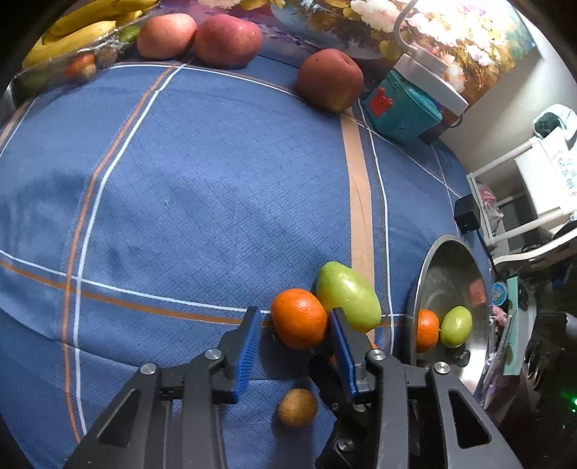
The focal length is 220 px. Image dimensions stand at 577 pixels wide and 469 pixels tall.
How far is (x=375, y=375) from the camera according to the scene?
70mm

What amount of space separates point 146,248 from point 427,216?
0.971 ft

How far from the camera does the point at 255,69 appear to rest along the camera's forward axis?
19.1 centimetres

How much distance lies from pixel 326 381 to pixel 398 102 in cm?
29.9

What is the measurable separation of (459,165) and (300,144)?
50.8 cm

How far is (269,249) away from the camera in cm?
14.4

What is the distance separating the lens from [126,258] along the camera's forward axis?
105 mm

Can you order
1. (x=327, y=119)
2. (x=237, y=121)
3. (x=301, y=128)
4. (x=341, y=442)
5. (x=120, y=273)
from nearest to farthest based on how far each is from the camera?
(x=341, y=442), (x=120, y=273), (x=237, y=121), (x=301, y=128), (x=327, y=119)

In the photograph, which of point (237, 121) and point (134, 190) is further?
point (237, 121)

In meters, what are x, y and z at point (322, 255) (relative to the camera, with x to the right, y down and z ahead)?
(0.022, 0.001, 0.159)

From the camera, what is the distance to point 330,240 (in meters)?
0.164

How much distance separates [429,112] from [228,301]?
1.002 feet

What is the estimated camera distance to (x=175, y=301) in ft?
0.371

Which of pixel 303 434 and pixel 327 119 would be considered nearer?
pixel 303 434

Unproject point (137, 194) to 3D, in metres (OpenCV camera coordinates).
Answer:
(-0.100, -0.038, 0.115)

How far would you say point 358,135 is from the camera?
0.729 ft

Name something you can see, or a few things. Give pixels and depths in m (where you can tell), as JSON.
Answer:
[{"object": "green fruit", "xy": [348, 296], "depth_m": 0.127}, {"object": "white box", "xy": [552, 173]}, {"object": "blue-clothed table", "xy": [188, 188], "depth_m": 0.130}, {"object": "orange", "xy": [298, 318], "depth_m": 0.112}]

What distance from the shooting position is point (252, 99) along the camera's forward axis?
173 millimetres
